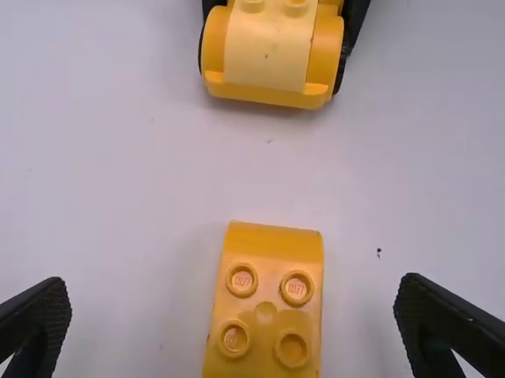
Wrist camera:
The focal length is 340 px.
jaw alignment to the yellow block at (x=265, y=327) ... right: 0.009 meters; down: 0.008 meters
